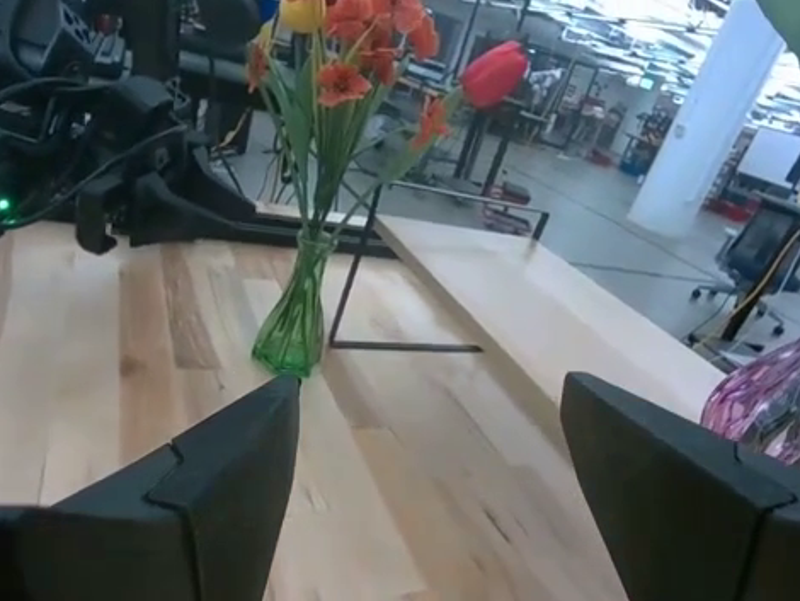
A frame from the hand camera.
> Suppose the image is rotated so its left edge becomes the top edge. Would the pink vase at pixel (x=783, y=406) be below or above the green vase at pixel (x=288, y=346)?
below
> If I want a cropped picture showing the pink vase at pixel (x=783, y=406) without the green vase at pixel (x=288, y=346), should I cut from the right or left side?
left
